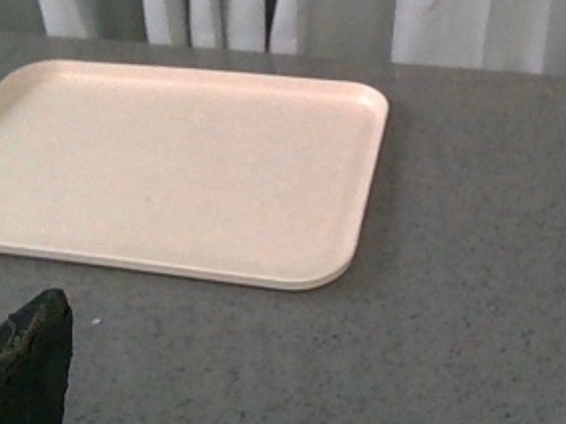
The real-world distance between the spot at pixel [328, 81] and the spot at pixel [85, 47] is approximately 23.9 centimeters.
From the lens, the spot at pixel [304, 240] is about 48.8 centimeters away.
The camera is separated from the spot at pixel [328, 81] by 61.6 centimeters.
As the crow flies, the spot at pixel [388, 51] to the spot at pixel [261, 129] is 16.0 centimeters.
The 3D distance between the spot at pixel [306, 224] and the spot at pixel [304, 240] comes to 1.6 centimeters.
The distance from the camera to the spot at pixel [532, 356] is 40.8 centimeters.
